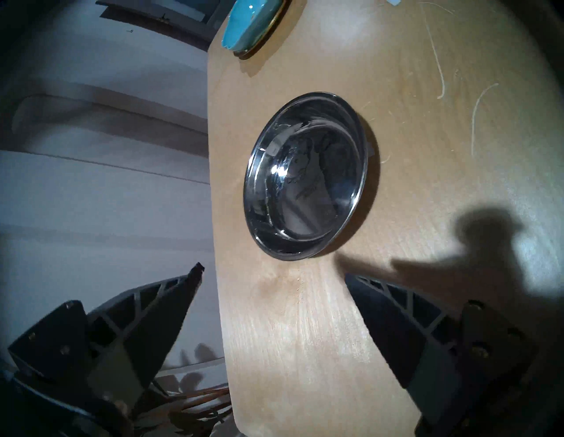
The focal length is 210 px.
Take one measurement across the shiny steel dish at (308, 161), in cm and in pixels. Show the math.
Real span ≈ 19.1 cm
Edges: (276, 258), (334, 94)
Span in the image = √((334 - 276)² + (258 - 94)²) = 174 px
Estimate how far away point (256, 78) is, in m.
0.42
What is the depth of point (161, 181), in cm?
147.8
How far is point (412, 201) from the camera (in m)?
0.18
